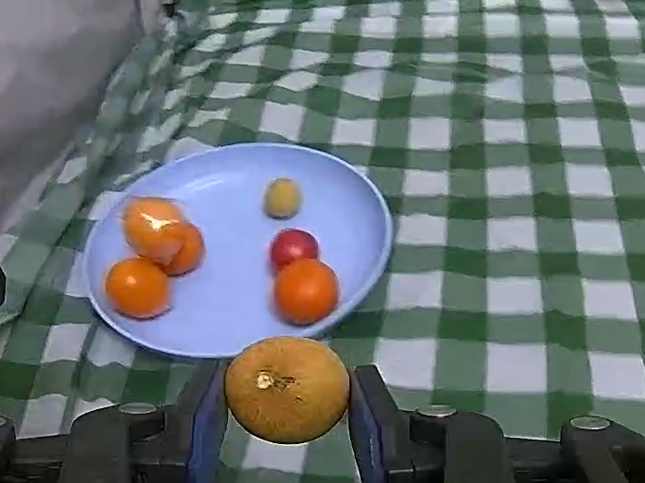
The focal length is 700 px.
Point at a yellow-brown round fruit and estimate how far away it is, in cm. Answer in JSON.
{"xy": [286, 390], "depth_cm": 13.1}
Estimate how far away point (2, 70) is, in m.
0.48
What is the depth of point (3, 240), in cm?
43.6
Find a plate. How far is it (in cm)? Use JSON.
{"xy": [351, 188], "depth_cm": 45.9}
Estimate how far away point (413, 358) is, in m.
0.36
